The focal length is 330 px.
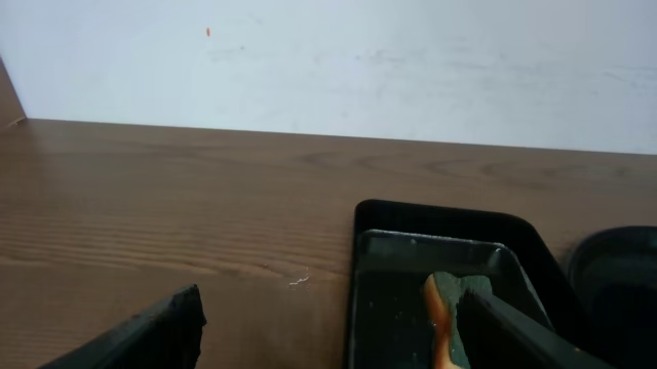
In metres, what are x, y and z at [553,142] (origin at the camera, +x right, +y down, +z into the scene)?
(0.410, -0.078, 0.610)

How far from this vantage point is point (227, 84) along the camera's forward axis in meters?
0.549

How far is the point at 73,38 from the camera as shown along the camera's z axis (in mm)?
518

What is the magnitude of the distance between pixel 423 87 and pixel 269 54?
25.7cm

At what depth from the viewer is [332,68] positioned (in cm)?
53.6

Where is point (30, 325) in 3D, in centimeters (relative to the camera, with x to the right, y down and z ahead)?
(-23.6, 11.0, 25.9)

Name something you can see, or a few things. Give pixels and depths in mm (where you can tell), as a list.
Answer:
- rectangular tray (390, 219): 365 mm
- sponge (451, 312)

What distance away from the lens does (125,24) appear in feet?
1.657

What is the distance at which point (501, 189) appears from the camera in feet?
1.574

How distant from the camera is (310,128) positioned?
1.940 feet

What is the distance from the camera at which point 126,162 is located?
482 millimetres

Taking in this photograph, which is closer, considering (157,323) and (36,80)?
(157,323)

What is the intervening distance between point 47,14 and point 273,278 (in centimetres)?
54.6

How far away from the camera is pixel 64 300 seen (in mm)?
279

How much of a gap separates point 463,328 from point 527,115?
602 mm

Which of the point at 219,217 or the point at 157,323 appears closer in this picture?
the point at 157,323

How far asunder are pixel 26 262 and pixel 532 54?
709 millimetres

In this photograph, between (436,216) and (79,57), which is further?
(79,57)
